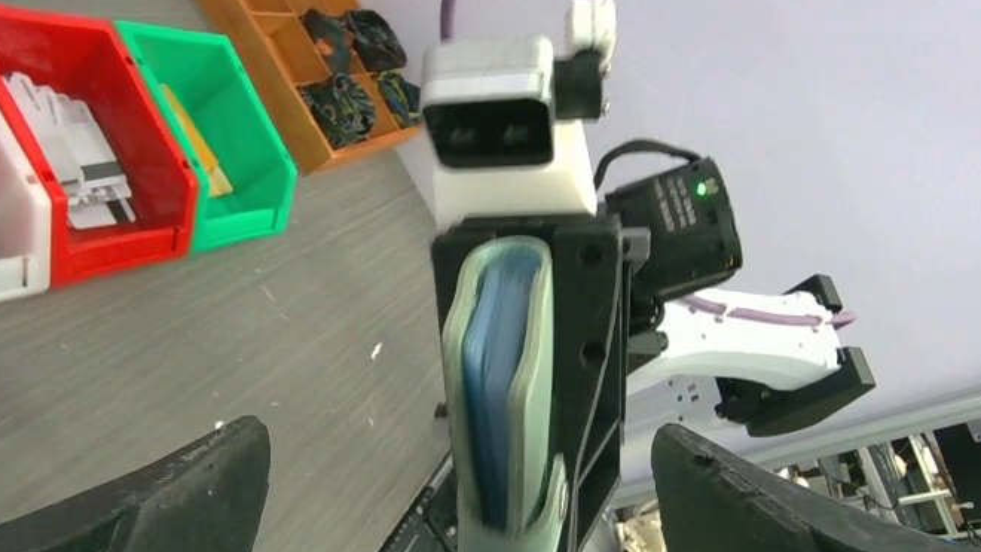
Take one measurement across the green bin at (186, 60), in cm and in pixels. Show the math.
Real span ≈ 18.4 cm
Edge pixels: (183, 30), (253, 237)
Span in the image = √((253 - 183)² + (237 - 30)²) = 219 px
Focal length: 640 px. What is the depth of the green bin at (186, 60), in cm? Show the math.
Distance from the camera = focal length × real span / span in the image = 640 × 18.4 / 219 = 53.8 cm
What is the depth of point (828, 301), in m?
0.496
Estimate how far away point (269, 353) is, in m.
0.606
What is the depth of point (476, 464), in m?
0.139
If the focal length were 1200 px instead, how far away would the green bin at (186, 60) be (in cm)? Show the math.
Distance from the camera = focal length × real span / span in the image = 1200 × 18.4 / 219 = 100.8 cm
